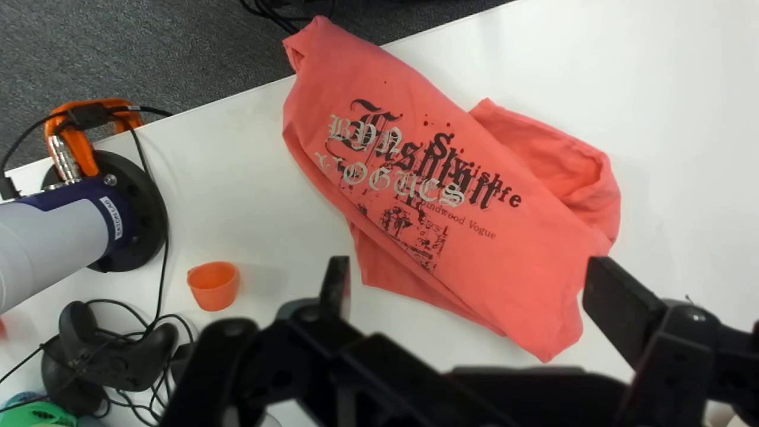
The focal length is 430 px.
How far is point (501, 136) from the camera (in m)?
0.47
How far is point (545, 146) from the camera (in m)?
0.46
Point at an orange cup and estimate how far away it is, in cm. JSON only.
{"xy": [213, 286], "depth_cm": 54.0}
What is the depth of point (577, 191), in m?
0.46
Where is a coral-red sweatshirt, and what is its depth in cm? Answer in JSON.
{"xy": [522, 255], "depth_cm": 45.8}
